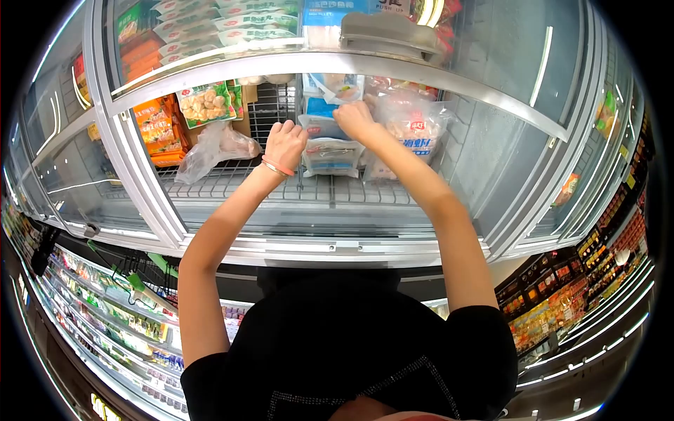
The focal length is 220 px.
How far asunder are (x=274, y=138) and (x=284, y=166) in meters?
0.06

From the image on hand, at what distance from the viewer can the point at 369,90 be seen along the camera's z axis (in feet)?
1.63

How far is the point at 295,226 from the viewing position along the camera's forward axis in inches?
22.72

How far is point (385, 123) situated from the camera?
469 mm

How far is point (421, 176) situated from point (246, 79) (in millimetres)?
505

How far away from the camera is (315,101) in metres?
0.50

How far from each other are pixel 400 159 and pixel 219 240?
30.7 cm

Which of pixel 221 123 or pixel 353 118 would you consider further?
pixel 221 123

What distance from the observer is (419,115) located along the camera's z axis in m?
0.46

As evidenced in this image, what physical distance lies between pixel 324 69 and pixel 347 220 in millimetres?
448

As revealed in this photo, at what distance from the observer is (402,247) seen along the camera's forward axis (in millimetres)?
391

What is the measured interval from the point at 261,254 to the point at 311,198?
0.849 ft

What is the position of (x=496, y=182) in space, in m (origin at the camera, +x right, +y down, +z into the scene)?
(0.339, -0.059, 0.353)

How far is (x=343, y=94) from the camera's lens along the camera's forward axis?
460 mm

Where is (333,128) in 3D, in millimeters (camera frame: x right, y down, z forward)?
(0, -201, 507)

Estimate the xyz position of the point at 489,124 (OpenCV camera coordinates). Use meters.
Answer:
(0.343, -0.187, 0.353)

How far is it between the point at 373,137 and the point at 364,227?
29.7 cm

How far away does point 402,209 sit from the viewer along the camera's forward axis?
59.4 centimetres

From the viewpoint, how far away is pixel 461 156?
18.41 inches
